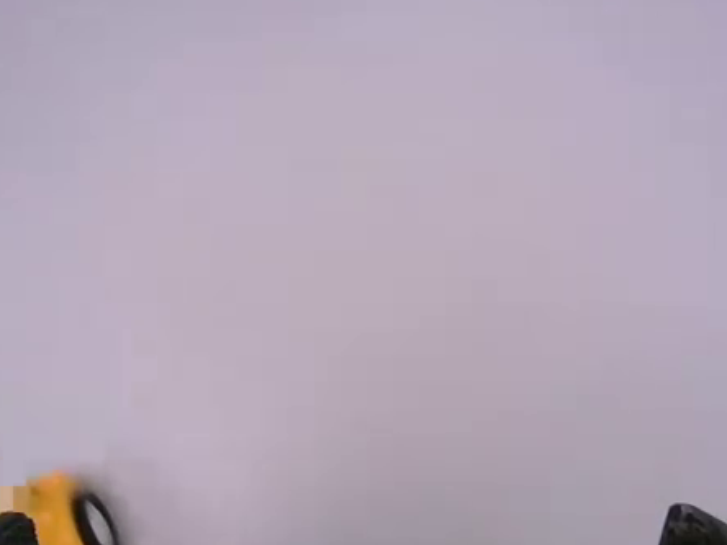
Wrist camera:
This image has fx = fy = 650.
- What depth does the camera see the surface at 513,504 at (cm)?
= 22.8
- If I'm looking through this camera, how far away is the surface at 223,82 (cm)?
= 29.1
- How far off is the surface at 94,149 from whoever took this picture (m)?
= 0.277
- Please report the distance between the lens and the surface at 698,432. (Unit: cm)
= 24.0
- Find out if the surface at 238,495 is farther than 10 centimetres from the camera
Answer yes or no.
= yes
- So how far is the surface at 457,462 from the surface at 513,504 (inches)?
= 1.0
